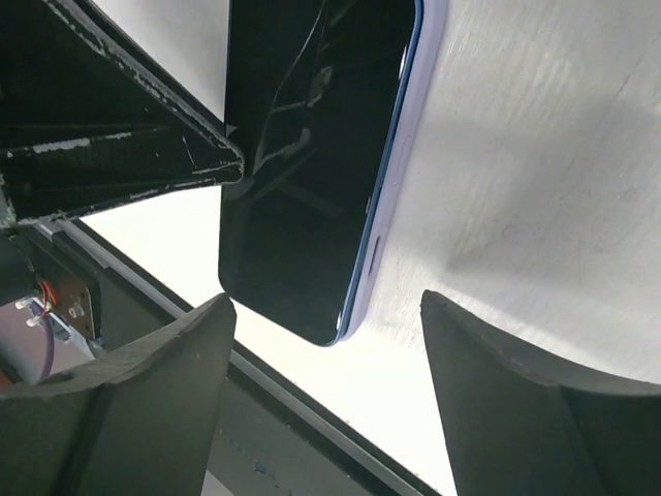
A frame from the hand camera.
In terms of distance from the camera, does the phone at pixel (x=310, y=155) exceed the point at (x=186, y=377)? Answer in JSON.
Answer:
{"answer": true}
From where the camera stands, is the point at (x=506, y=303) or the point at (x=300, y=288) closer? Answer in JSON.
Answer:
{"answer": "point at (x=506, y=303)"}
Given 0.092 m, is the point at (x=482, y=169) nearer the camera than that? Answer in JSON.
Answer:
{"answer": false}
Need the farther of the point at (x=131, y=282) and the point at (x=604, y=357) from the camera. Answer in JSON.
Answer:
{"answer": "point at (x=131, y=282)"}
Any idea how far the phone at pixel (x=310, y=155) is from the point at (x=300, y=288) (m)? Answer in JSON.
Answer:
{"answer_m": 0.063}
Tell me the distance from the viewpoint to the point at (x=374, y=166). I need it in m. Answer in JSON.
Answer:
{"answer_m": 0.145}
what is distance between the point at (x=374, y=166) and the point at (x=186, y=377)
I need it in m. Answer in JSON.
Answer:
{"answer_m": 0.094}
